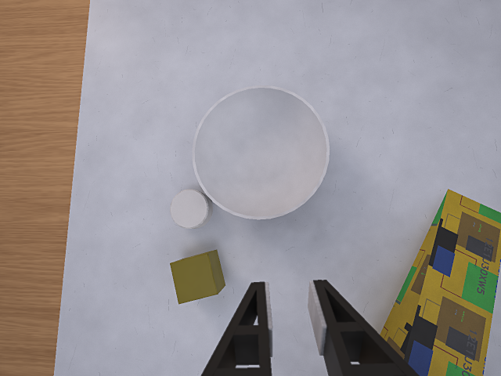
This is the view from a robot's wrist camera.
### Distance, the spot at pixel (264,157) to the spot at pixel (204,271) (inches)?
about 6 inches

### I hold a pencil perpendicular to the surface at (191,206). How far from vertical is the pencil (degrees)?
about 0 degrees

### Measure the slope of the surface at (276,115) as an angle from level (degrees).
about 39 degrees

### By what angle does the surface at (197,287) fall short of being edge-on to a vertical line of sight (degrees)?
about 90 degrees

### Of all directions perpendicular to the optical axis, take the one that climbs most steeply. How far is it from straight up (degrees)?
about 80 degrees

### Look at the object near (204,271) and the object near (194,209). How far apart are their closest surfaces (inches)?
about 1 inch

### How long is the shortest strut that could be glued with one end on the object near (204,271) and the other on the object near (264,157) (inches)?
about 2 inches

